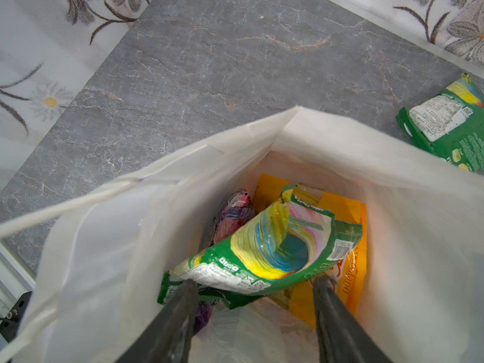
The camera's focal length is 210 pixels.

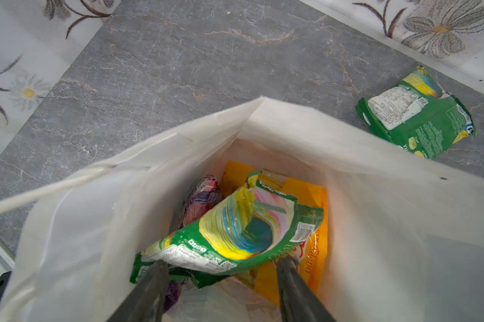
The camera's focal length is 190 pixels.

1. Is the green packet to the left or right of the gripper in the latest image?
right
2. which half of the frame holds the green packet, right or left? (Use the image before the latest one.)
right
